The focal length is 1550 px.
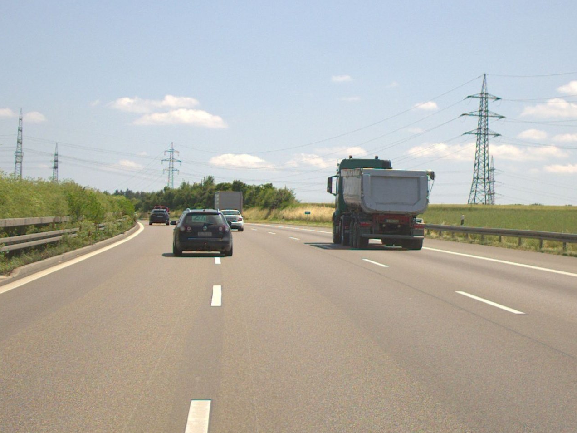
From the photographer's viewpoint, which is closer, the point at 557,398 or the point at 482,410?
the point at 482,410

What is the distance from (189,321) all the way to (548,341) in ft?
17.2

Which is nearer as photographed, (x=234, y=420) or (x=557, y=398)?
(x=234, y=420)

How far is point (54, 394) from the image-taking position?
12968 mm

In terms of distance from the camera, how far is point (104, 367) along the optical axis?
15081 millimetres

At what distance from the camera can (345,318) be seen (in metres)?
21.8

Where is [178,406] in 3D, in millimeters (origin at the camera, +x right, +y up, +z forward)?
(-871, -1486, 12237)

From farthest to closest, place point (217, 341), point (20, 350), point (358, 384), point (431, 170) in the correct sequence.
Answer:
point (431, 170) > point (217, 341) > point (20, 350) > point (358, 384)

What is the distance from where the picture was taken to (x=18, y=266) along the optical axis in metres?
34.4

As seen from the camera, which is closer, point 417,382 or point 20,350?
point 417,382

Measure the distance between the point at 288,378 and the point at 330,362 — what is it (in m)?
1.53

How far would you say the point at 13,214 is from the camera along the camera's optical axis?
120 feet

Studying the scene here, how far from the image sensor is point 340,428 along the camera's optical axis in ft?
36.4

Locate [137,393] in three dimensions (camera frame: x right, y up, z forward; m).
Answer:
(-1.27, -1.48, 13.06)

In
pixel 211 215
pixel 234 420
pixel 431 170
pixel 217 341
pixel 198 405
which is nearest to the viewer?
pixel 234 420

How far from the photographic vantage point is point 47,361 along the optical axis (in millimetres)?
15589

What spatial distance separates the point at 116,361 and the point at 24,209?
22.3m

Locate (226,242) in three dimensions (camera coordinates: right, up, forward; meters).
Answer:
(-1.84, -0.76, 45.71)

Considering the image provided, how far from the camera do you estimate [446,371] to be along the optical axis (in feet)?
49.0

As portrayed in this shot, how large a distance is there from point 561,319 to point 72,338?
7.41 m

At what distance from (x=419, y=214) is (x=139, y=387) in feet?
146

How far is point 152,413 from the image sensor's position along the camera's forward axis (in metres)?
11.8

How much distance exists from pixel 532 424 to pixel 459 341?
7.10 meters
